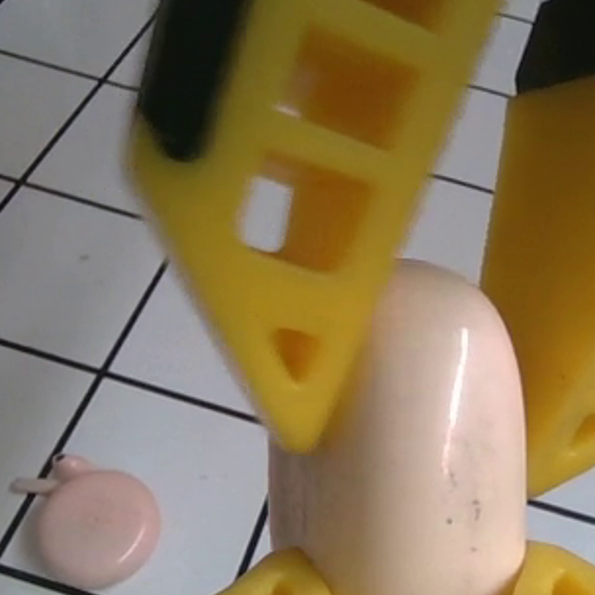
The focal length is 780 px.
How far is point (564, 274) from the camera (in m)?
0.096
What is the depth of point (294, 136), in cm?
6.9
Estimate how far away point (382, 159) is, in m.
0.072
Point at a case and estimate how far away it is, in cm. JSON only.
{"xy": [433, 472], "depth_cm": 8.0}
